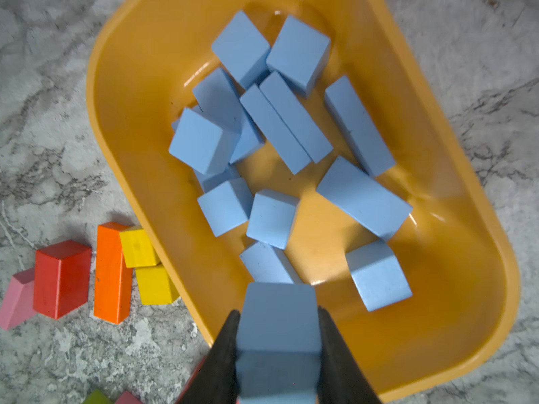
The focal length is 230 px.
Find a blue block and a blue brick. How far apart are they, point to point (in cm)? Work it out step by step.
Blue block: at (346, 187), depth: about 15.8 cm
Blue brick: at (376, 271), depth: about 15.0 cm
Gap across the image: about 5.5 cm
Depth gap = 15.8 - 15.0 = 0.8 cm
Total distance = sqrt(gap across the image^2 + depth gap^2) = sqrt(5.5^2 + 0.8^2) = 5.6 cm
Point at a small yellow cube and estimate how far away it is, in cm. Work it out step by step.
Pixel: (140, 256)
Edge pixels: (133, 226), (144, 266)
Apparent span = sqrt((144 - 133)^2 + (266 - 226)^2) = 41 px
Actual span: about 3.3 cm
Depth = focal length * actual span / apparent span = 230 * 3.3 / 41 = 18.5 cm
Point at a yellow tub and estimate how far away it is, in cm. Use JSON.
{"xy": [418, 342], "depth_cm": 13.6}
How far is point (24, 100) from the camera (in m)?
0.231
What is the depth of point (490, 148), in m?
0.155
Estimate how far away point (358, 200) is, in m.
0.158
